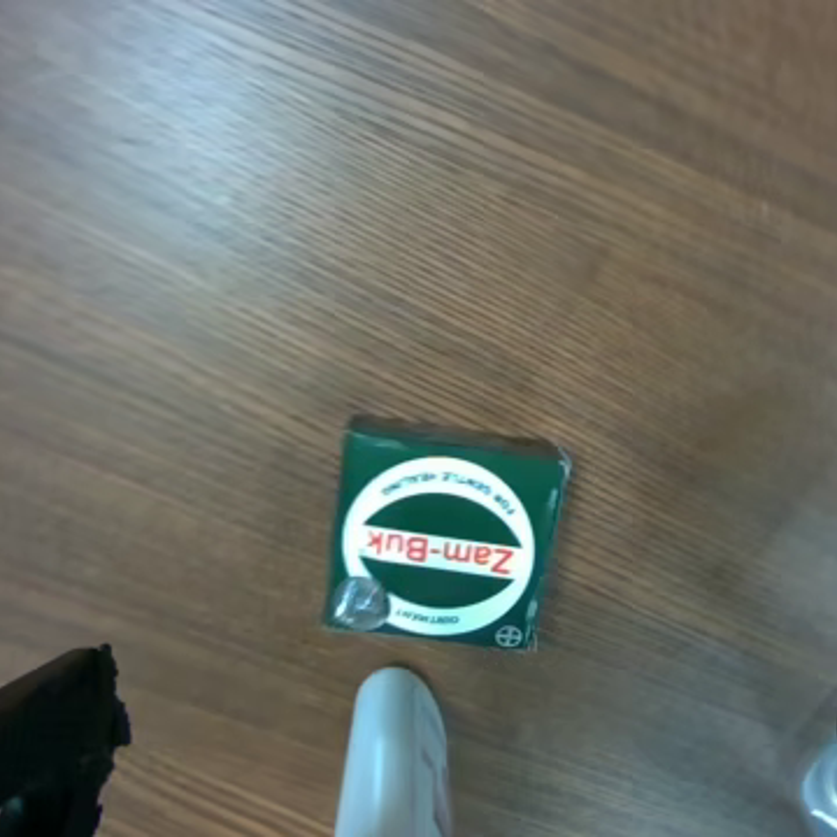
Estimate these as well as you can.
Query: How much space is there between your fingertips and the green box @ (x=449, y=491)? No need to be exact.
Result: approx 13 cm
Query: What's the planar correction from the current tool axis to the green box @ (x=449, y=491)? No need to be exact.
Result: left: 1 cm, then down: 4 cm
